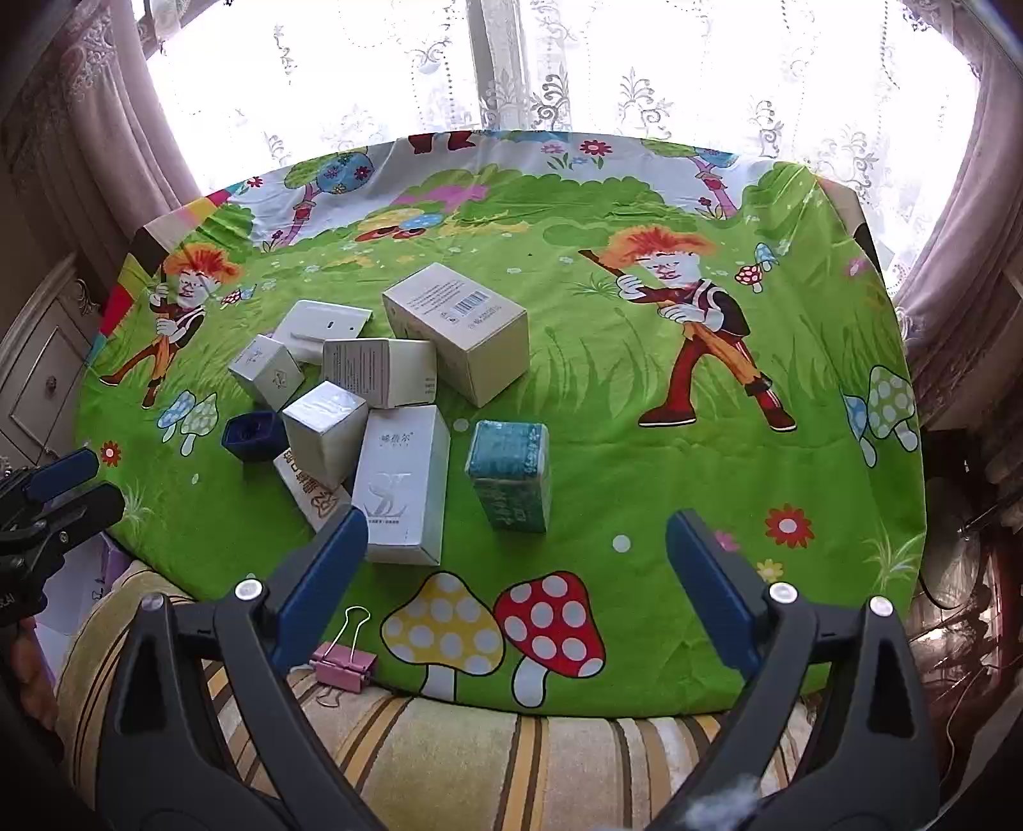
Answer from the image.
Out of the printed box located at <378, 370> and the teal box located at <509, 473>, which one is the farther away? The printed box is the farther one.
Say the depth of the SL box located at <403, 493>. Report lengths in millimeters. Its depth is about 184 millimeters.
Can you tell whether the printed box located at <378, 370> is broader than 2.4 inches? No.
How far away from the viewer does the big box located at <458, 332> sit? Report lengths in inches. Approximately 9 inches.
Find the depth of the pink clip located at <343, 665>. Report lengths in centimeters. Roughly 15 centimeters.
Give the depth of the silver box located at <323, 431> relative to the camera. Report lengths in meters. 0.18 meters.
